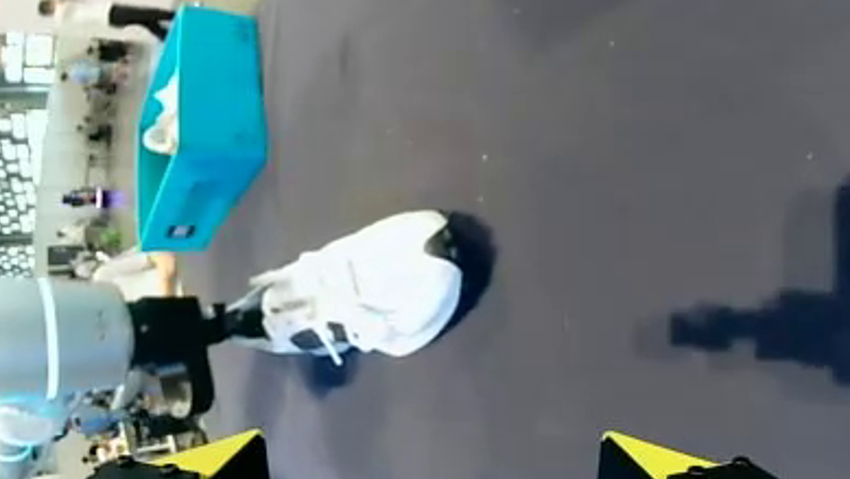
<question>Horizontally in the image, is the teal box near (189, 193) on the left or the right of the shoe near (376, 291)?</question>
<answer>left</answer>
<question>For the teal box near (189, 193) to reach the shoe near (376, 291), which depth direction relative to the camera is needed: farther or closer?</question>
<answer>closer</answer>
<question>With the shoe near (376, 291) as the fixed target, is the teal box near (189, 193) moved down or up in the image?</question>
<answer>down</answer>
